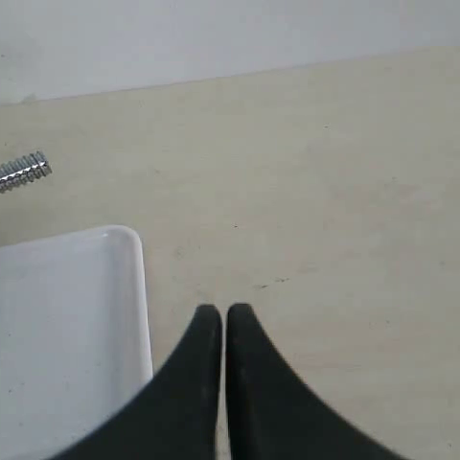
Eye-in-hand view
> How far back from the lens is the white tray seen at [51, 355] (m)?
Approximately 0.318 meters.
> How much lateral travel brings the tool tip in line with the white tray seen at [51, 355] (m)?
Left by 0.117 meters.
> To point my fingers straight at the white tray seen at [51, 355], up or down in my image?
Down.
